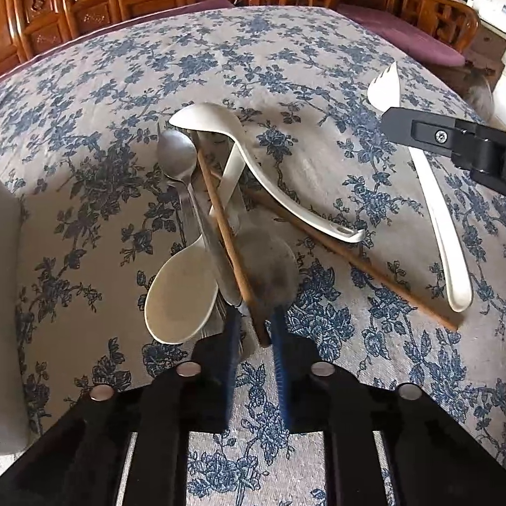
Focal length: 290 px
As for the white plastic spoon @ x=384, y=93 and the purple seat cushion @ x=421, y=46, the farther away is the purple seat cushion.
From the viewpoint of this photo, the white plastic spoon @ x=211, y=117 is 18.6 cm away.
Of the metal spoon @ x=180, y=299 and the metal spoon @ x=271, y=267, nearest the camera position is the metal spoon @ x=180, y=299.
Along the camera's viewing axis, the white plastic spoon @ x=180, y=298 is 12.9 cm out.
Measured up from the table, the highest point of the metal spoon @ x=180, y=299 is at 3.0 cm.
